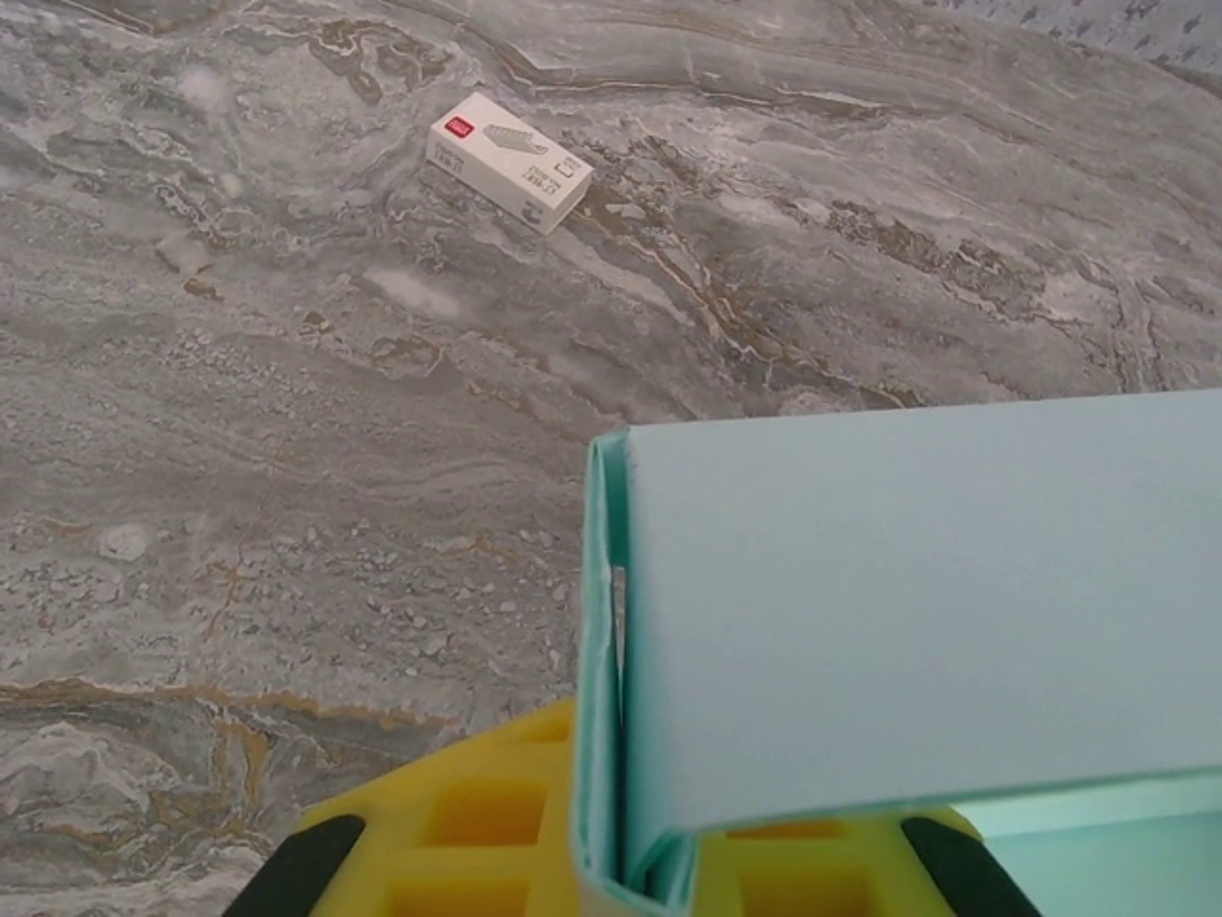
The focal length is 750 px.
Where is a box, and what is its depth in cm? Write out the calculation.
Position in the image: (482, 144)
Edges: (443, 119), (574, 205)
Span in the image = sqrt((574 - 443)^2 + (205 - 119)^2) = 157 px
Actual span: about 5.6 cm
Depth = focal length * actual span / span in the image = 750 * 5.6 / 157 = 26.8 cm
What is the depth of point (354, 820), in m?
0.063
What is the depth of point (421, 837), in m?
0.060
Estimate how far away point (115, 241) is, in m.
0.227
